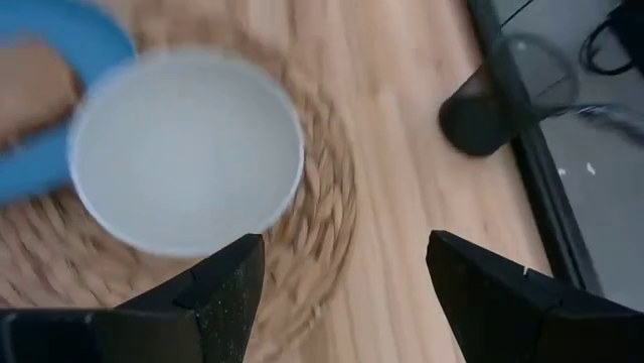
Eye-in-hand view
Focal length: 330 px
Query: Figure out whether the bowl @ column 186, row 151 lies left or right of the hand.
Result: left
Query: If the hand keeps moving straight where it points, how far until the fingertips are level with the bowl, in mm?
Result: roughly 154 mm
